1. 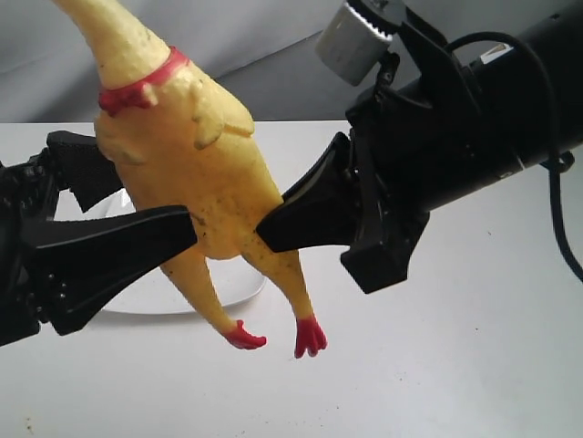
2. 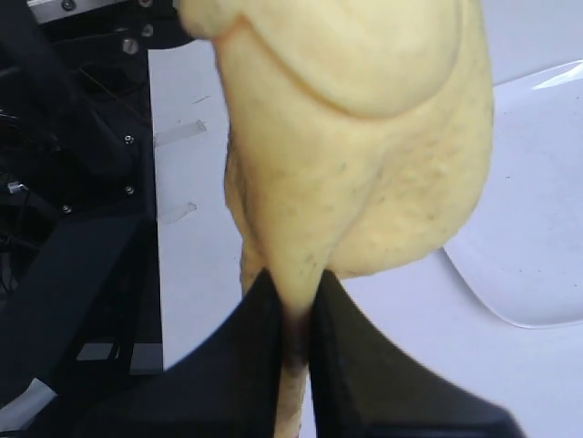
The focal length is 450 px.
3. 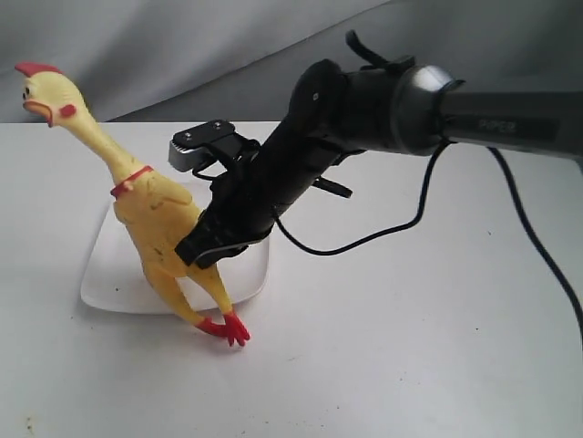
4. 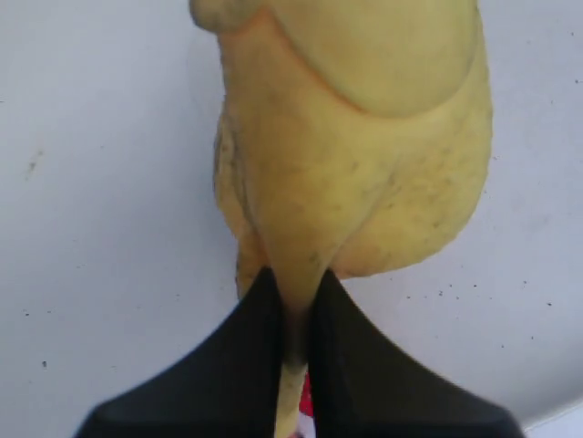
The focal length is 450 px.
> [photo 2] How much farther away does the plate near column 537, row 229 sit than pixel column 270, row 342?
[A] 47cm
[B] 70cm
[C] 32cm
C
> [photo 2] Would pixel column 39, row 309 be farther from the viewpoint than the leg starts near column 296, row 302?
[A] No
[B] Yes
B
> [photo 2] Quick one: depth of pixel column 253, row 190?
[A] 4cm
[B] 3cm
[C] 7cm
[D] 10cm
D
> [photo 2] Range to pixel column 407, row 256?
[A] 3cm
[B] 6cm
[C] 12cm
C
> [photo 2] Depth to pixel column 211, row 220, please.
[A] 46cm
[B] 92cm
A
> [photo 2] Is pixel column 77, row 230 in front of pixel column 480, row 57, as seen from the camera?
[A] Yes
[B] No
B
